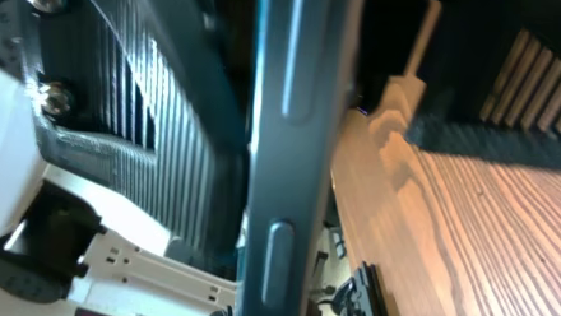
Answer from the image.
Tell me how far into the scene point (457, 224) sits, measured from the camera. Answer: Roughly 46.0 centimetres.
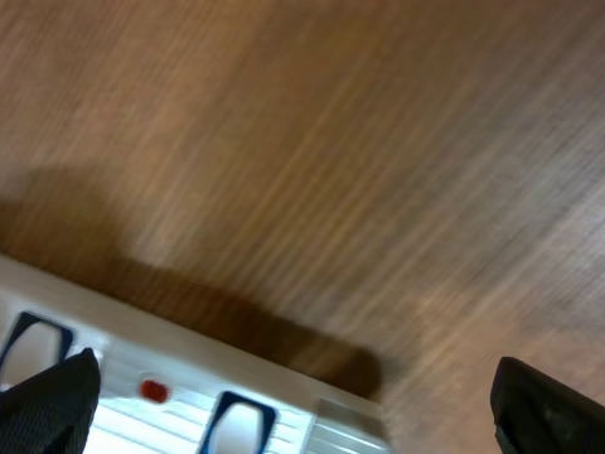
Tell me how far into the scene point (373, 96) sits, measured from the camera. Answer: Roughly 10.4 centimetres.
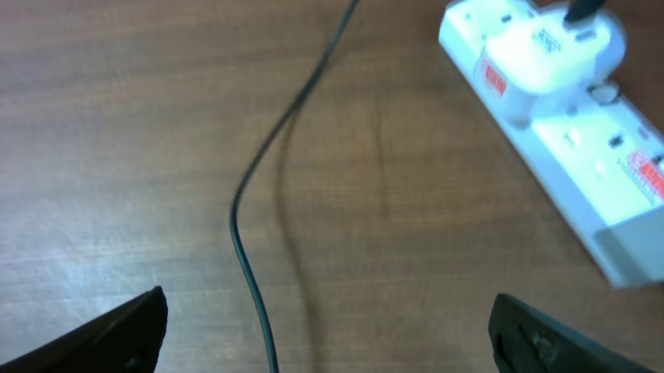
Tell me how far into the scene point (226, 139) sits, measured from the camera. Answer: Roughly 23.7 centimetres.
